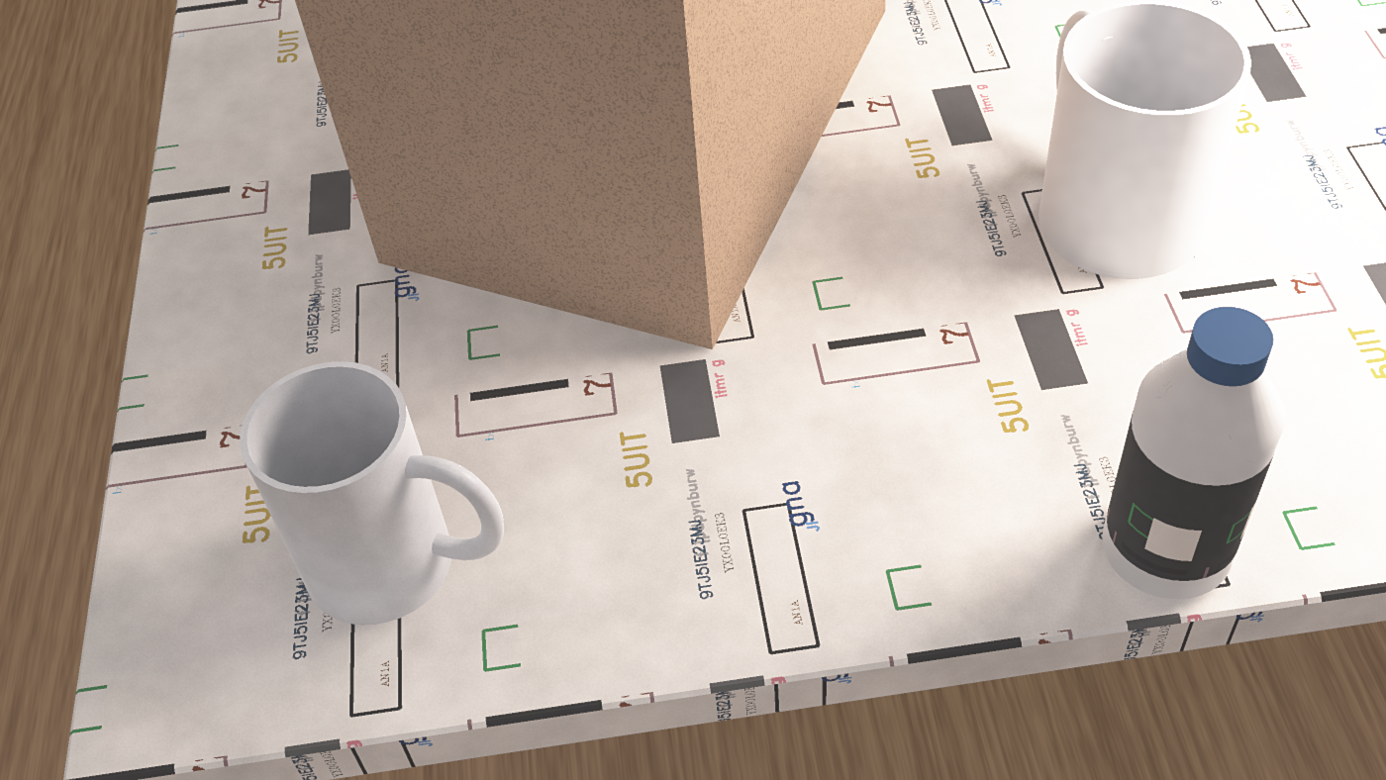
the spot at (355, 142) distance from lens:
772 millimeters
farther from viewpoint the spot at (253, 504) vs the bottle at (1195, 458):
the spot at (253, 504)
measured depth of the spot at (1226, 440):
595 millimeters
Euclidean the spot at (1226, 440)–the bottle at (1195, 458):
14 millimeters
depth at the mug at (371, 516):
638 millimeters
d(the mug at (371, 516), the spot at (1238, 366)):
353 millimeters
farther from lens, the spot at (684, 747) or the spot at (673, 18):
the spot at (684, 747)
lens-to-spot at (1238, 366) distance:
575 millimeters
